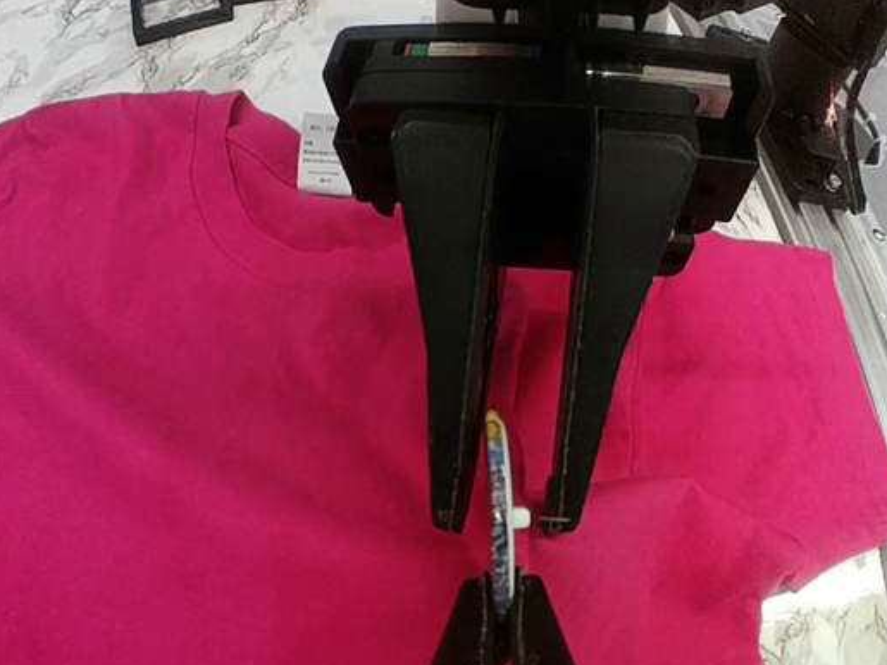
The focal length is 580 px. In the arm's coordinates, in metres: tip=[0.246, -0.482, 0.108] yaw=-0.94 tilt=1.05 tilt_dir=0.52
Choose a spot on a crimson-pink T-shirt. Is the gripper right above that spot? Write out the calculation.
Crimson-pink T-shirt: pixel (183, 498)
Spot straight below the gripper: (454, 626)
Error right in the picture ≈ -0.094 m
Error up in the picture ≈ 0.033 m
Picture right, in the arm's axes = (cos(yaw), sin(yaw)) = (cos(-0.94), sin(-0.94)) = (0.590, -0.808)
Picture up, in the arm's axes = (-sin(yaw), cos(yaw)) = (0.808, 0.590)
Move = error right × picture right + error up × picture up = -0.094 × (0.590, -0.808) + 0.033 × (0.808, 0.590) = (-0.029, 0.095) m
Target = tip + move = (0.246, -0.482) + (-0.029, 0.095) = (0.217, -0.387) m
Distance to move = √((-0.029)² + 0.095²) = 0.099 m
Lined up (within 0.02 m)? 0.099 ≥ 0.02, so no
